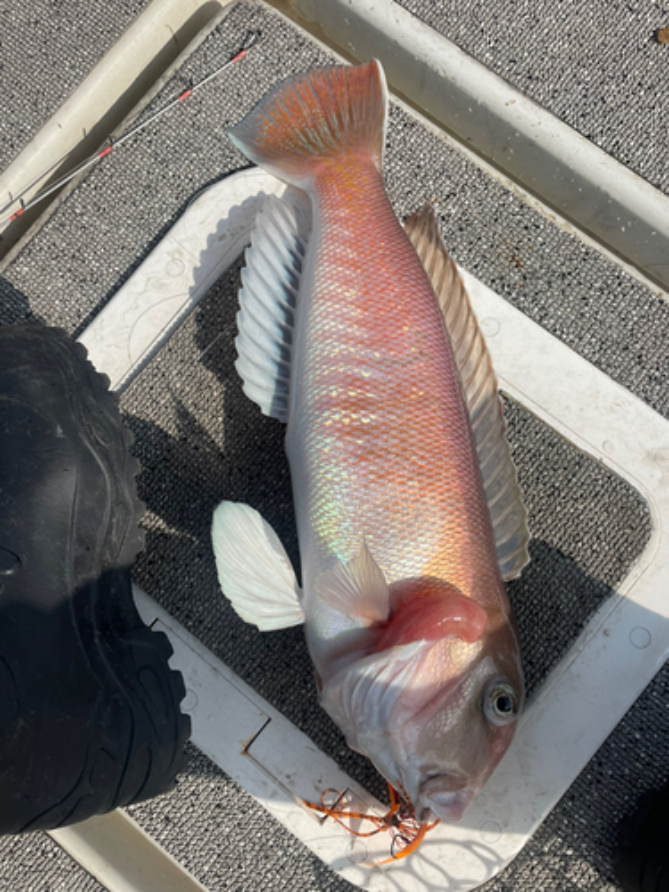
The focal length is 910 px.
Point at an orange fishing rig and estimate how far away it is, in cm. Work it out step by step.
Pixel: (384, 823)
Edges: (302, 800), (423, 837)
Apparent span = √((423 - 302)² + (837 - 800)²) = 127 px
Physical span ≈ 7.6 cm
Depth = focal length · physical span / apparent span = 910 · 7.6 / 127 = 54.5 cm
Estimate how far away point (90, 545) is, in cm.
51.0
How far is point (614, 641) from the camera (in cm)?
56.0
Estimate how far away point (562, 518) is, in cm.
57.1
